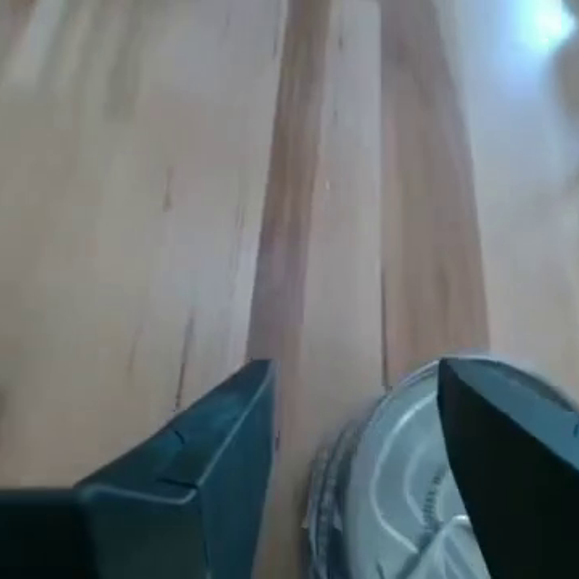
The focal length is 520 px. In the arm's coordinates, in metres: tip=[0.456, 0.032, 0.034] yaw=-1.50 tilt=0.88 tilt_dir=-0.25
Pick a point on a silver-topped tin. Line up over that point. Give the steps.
Silver-topped tin: at (407, 467)
Spot straight below the gripper: (292, 424)
Error right in the image ~ 0.032 m
Error up in the image ~ -0.011 m
Image right, in the arm's axes = (cos(yaw), sin(yaw)) = (cos(-1.50), sin(-1.50)) = (0.071, -0.997)
Image up, in the arm's axes = (-sin(yaw), cos(yaw)) = (0.997, 0.071)
Move = error right * image right + error up * image up = 0.032 * (0.071, -0.997) + (-0.011) * (0.997, 0.071) = (-0.009, -0.033) m
Target = tip + move = (0.456, 0.032) + (-0.009, -0.033) = (0.447, -0.001) m
Length of the move = sqrt((-0.009)**2 + (-0.033)**2) = 0.034 m
Already lined up (within 0.02 m)? 0.034 >= 0.02, so no
